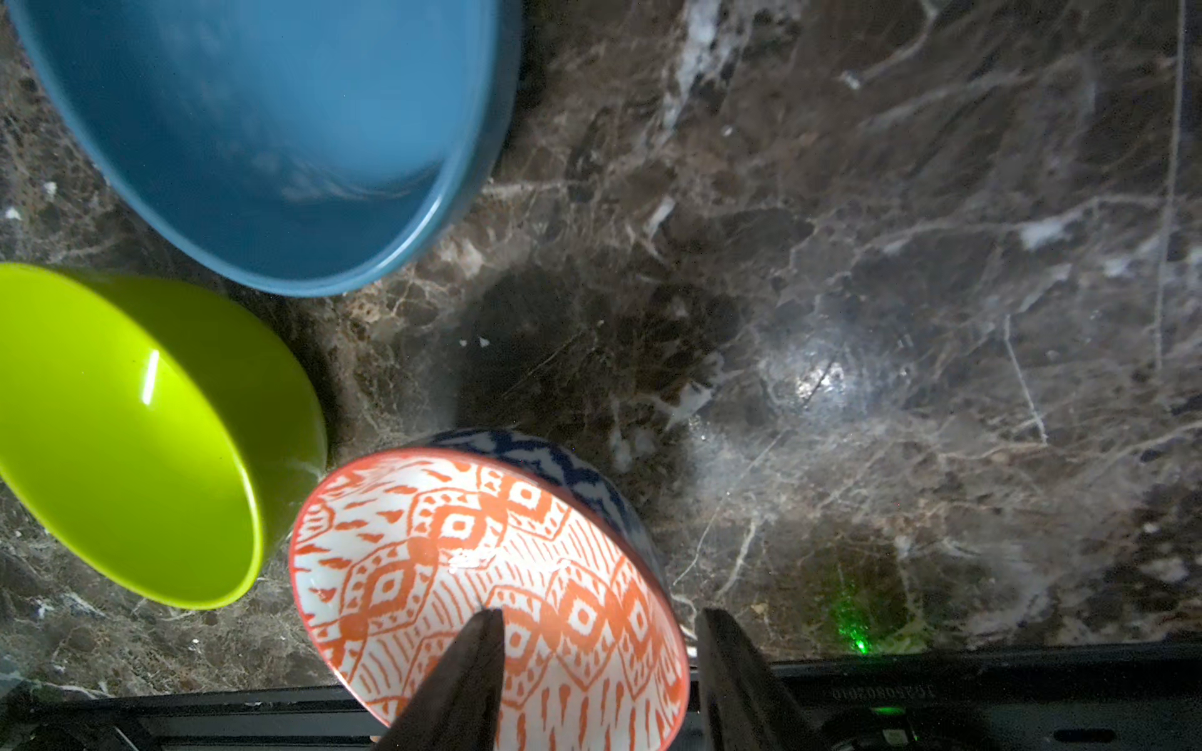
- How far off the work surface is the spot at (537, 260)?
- 0.0 cm
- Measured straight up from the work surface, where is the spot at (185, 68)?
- 1.9 cm
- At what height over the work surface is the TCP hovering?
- 6.3 cm
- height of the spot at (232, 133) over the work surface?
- 1.7 cm
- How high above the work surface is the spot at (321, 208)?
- 1.7 cm
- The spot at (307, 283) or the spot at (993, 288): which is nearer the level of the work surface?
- The spot at (993, 288)
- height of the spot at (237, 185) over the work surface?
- 2.5 cm
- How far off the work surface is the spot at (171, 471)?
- 2.1 cm
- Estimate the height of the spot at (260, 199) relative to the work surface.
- 2.4 cm
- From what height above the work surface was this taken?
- 13.0 cm
